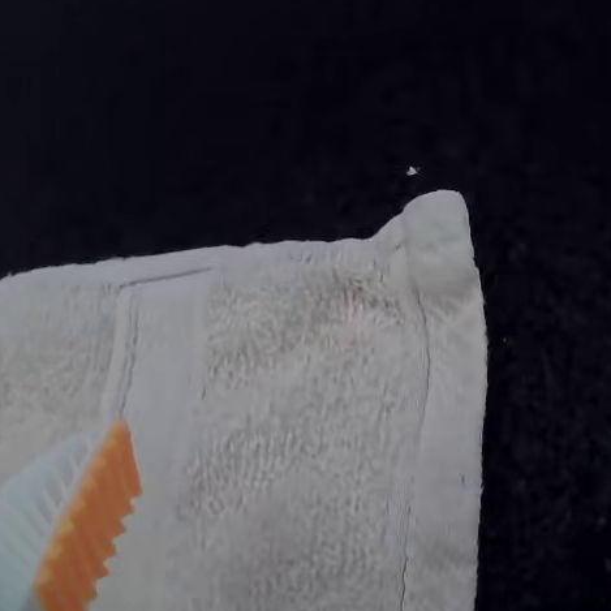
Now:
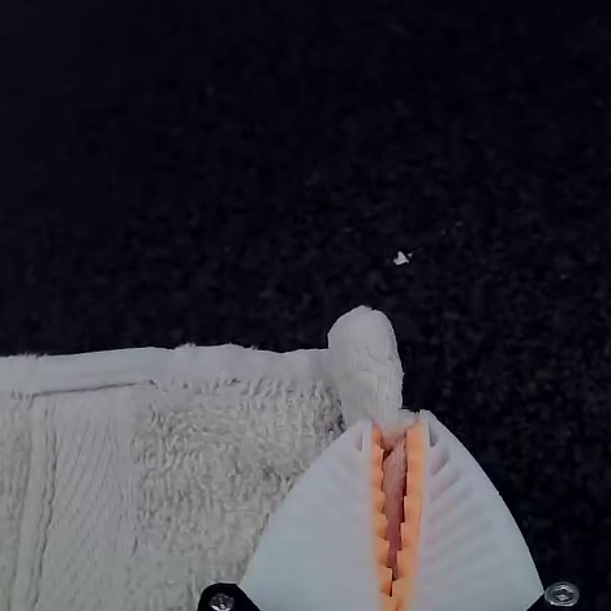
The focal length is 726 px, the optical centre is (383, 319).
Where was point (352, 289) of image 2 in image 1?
[376, 195]
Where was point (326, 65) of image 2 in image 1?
[348, 42]
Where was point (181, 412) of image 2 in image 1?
[248, 289]
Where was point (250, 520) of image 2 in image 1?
[301, 357]
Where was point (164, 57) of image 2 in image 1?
[215, 40]
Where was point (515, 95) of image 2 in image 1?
[494, 59]
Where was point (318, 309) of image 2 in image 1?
[350, 208]
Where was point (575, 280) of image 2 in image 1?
[541, 182]
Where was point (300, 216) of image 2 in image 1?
[333, 147]
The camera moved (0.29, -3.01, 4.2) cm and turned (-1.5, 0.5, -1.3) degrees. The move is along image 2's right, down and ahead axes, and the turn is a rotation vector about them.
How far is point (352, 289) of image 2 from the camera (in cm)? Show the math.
Same point in image 1: (376, 195)
Lens distortion: small
Corrected for the turn = (376, 195) rotated by (1.5, -0.5, 1.3) degrees = (373, 175)
Disparity in y = 175 - 289 = -114 px
Pixels from centre = 175 - 319 = -144 px
Depth = (focal length * move down - pixels from centre * move ahead) / disparity = (726 * (-3.01) - (-144) * 4.2) / (-114) = (-2185.26 - (-604.8)) / (-114) = -1580.46 / (-114) = 13.9 cm
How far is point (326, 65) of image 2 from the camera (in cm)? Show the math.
Same point in image 1: (348, 42)
Lens distortion: too large to triangulate
Estimated depth ~ 16.2 cm
